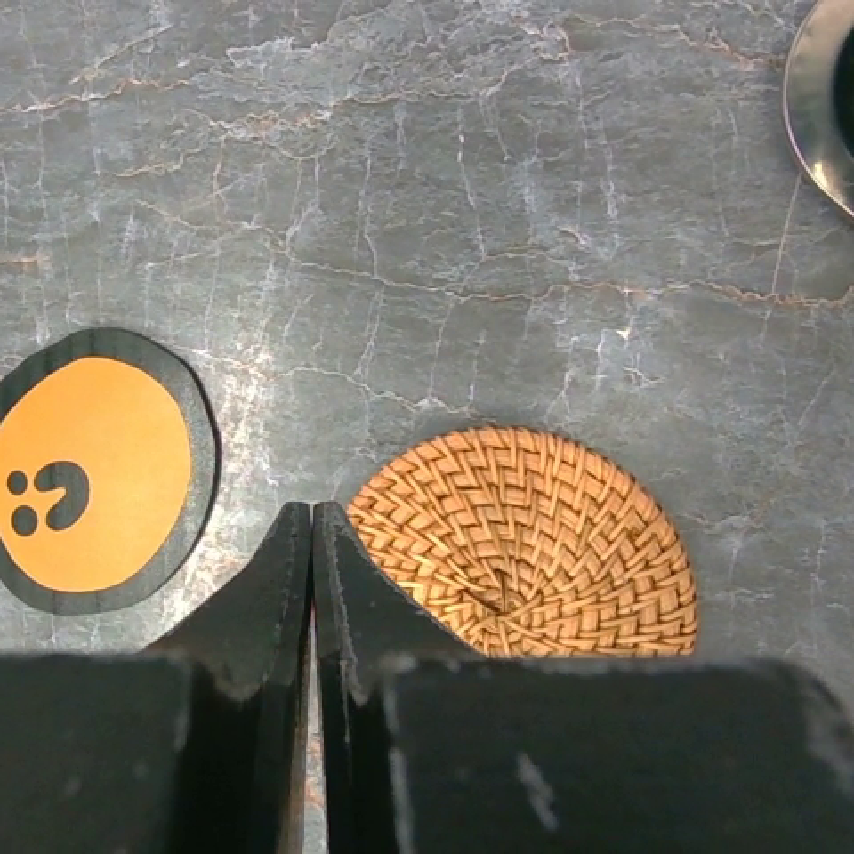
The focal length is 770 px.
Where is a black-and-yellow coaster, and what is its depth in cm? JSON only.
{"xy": [89, 445], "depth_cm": 23.7}
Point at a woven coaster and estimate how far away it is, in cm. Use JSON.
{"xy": [520, 534], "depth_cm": 20.6}
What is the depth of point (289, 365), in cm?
22.5
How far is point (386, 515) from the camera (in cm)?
21.4
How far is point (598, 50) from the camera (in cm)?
20.4
